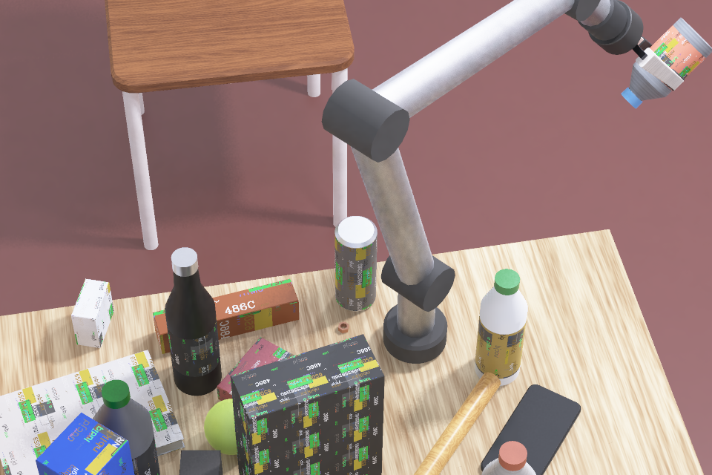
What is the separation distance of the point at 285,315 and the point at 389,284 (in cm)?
17.2

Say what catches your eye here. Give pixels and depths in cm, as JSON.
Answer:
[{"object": "bottle", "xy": [501, 329], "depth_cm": 197.3}]

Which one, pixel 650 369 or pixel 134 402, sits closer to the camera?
pixel 134 402

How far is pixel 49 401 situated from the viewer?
2.018 metres

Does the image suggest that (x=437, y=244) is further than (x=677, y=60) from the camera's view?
Yes

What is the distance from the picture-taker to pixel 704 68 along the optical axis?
3.619 m

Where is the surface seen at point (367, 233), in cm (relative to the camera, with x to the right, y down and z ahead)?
(1.4, -0.5, 204.6)

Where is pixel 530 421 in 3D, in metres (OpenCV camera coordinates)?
(0.213, 0.224, 2.015)

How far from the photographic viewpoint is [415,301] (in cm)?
198.8

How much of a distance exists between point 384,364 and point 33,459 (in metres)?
0.448

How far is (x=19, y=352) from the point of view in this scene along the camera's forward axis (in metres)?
2.090

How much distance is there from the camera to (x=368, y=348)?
72.19 inches

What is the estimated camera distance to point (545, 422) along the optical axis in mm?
2014

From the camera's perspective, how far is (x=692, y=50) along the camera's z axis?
2.255 metres

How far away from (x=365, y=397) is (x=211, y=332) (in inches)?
9.58

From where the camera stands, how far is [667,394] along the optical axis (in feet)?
6.734

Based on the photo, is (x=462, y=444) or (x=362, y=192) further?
(x=362, y=192)

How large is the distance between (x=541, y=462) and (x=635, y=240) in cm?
138.5
